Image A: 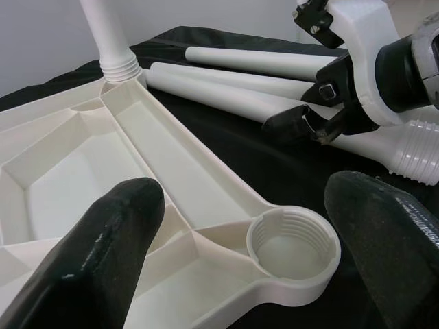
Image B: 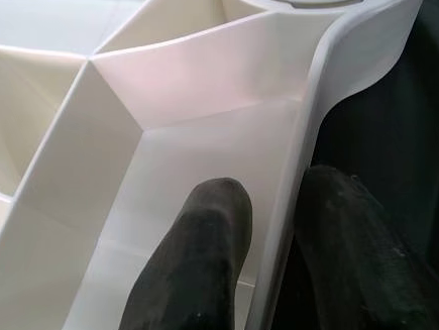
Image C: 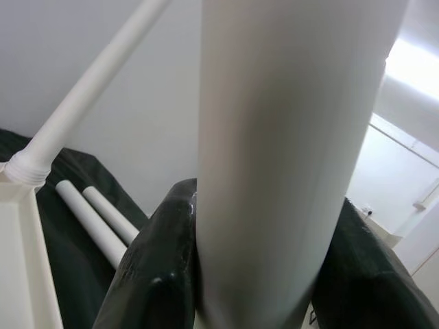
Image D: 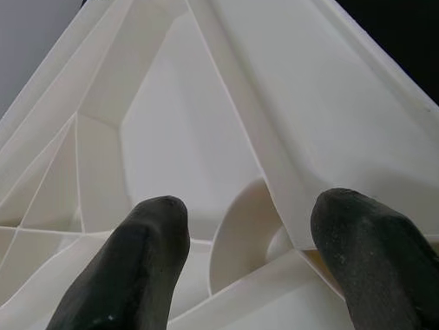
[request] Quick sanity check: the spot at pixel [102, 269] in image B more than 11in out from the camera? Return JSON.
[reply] {"value": false}
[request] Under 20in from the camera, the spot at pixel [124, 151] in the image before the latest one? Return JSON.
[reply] {"value": false}
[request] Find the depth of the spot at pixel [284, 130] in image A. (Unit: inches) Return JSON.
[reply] {"value_in": 8.7}
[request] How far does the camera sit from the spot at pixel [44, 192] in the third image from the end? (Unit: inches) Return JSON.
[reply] {"value_in": 4.4}
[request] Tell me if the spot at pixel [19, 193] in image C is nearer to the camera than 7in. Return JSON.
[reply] {"value": false}
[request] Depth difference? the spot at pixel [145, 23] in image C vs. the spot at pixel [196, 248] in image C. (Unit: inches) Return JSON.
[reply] {"value_in": 13.3}
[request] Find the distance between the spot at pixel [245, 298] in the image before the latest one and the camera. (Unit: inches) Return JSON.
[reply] {"value_in": 2.3}
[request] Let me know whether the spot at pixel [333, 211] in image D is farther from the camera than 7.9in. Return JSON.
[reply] {"value": false}
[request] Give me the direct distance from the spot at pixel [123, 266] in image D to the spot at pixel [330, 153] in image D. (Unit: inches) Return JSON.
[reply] {"value_in": 3.5}
